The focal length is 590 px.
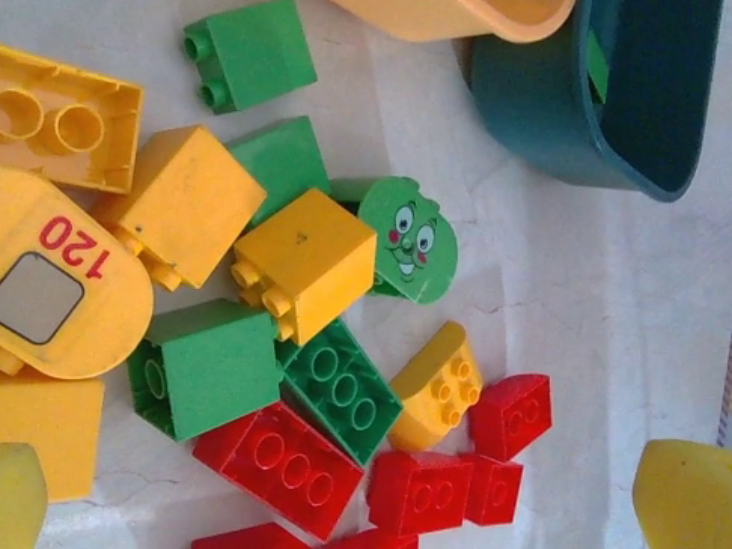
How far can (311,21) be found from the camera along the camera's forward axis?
0.230 m

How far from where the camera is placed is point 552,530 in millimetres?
409

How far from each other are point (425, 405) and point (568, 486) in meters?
0.204

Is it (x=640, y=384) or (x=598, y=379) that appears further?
(x=640, y=384)

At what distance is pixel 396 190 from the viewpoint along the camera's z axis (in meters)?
0.228

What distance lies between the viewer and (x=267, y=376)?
0.194m

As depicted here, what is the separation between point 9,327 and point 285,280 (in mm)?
79

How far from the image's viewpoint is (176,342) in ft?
0.561

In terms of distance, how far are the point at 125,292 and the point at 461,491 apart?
20.1 centimetres

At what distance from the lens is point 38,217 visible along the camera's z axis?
0.141m

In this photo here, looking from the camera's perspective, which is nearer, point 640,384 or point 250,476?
point 250,476

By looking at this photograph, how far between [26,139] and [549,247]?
0.994ft

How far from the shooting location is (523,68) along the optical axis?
0.264m

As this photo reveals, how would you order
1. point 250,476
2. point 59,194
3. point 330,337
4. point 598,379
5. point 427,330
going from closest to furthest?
point 59,194 < point 250,476 < point 330,337 < point 427,330 < point 598,379

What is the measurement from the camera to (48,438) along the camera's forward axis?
0.487ft

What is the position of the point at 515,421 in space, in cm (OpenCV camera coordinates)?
(8.0, 7.9, 32.4)

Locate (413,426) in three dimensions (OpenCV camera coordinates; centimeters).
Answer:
(2.1, 6.9, 27.3)

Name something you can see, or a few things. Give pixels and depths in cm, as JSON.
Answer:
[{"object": "legos", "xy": [305, 256], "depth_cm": 19.5}]
